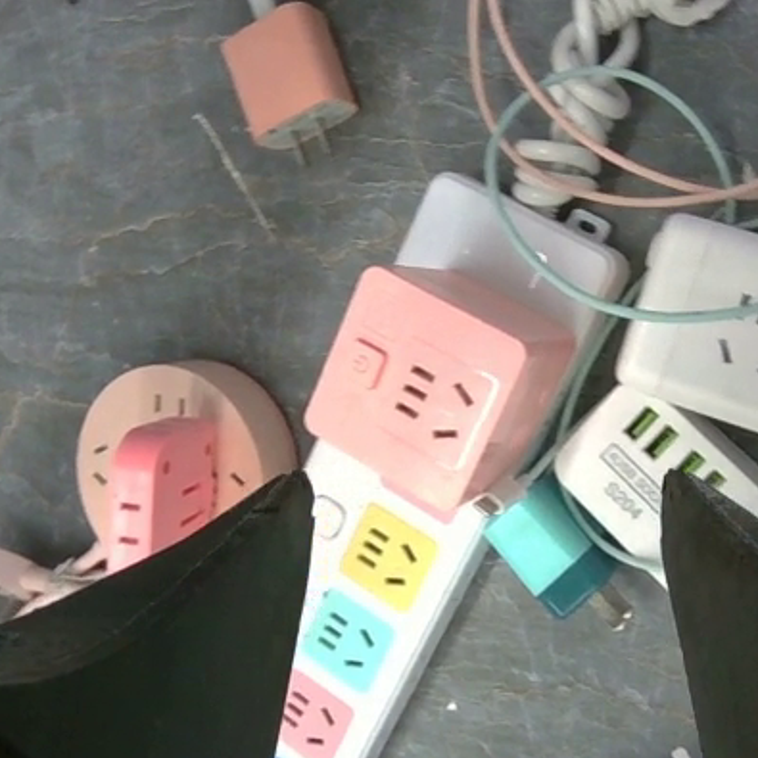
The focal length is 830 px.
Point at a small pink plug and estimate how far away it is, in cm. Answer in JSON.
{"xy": [286, 71], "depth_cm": 32.8}
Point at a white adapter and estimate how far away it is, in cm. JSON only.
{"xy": [737, 331], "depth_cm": 24.9}
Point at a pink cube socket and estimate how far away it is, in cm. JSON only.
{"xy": [438, 390], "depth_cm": 25.0}
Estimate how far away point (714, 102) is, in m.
0.301
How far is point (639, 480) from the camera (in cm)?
29.1
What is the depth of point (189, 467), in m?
0.324
